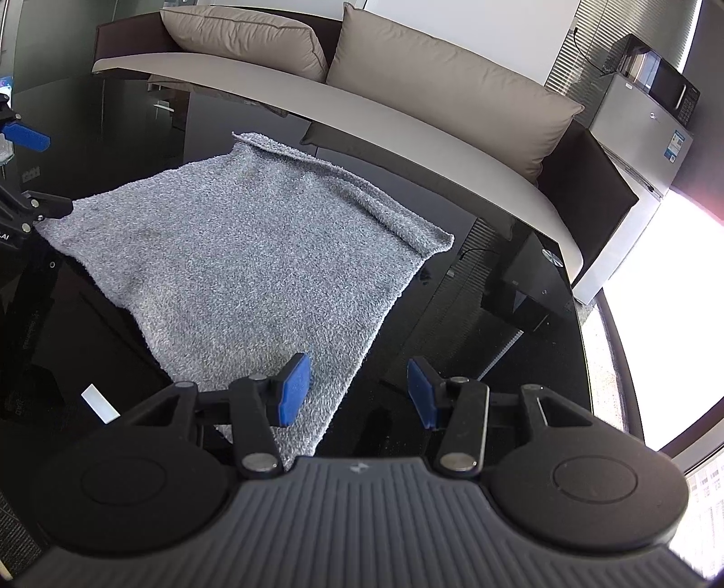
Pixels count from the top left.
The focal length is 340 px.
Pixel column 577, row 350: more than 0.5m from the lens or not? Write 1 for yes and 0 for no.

0

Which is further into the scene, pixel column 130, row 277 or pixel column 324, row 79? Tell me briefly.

Pixel column 324, row 79 is farther.

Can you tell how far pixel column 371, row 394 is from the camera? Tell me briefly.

It's about 0.176m away.

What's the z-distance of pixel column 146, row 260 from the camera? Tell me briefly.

Around 0.186m.

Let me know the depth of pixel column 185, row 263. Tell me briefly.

About 0.196m.

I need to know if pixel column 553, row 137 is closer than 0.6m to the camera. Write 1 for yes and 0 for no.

0

